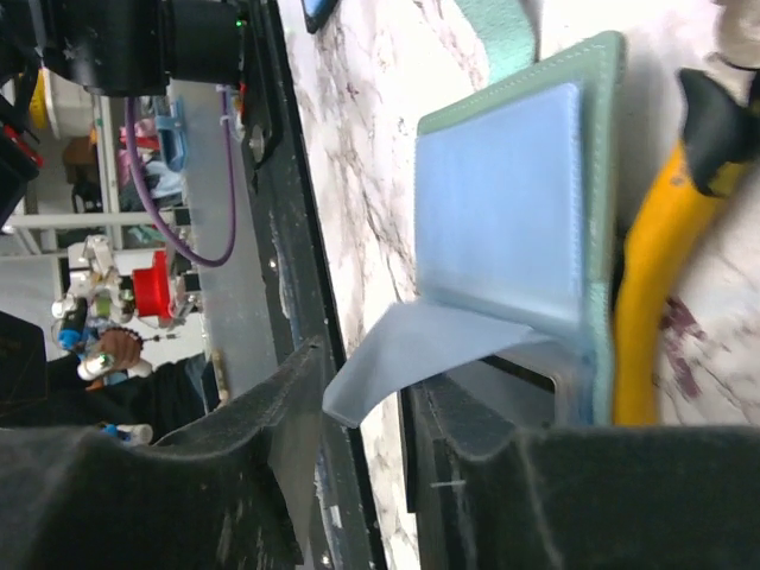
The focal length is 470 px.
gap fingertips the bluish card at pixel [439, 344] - 0.024 meters
